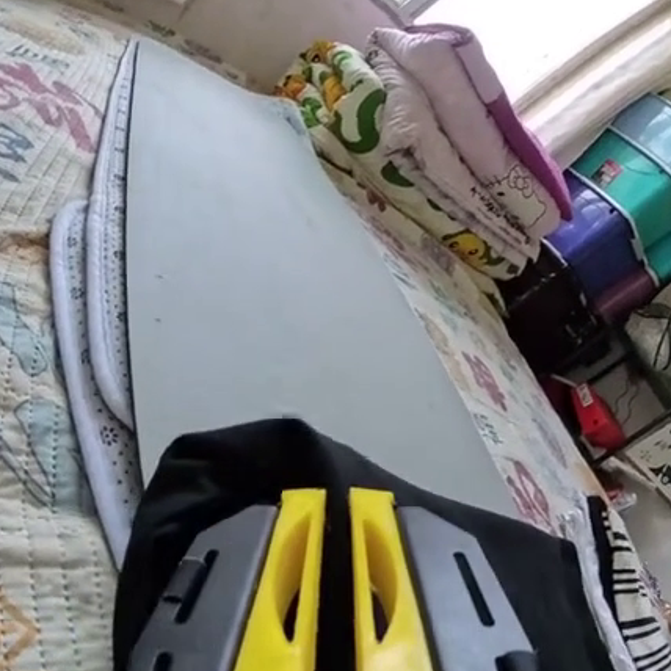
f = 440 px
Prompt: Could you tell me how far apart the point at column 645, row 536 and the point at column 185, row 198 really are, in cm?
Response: 240.5 cm

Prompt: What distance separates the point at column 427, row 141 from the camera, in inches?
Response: 45.1 in

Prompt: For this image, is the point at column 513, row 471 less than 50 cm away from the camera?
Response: No

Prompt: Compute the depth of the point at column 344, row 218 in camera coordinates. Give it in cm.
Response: 80.4 cm

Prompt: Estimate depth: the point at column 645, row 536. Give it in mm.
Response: 1731 mm

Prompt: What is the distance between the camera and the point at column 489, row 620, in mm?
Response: 68 mm

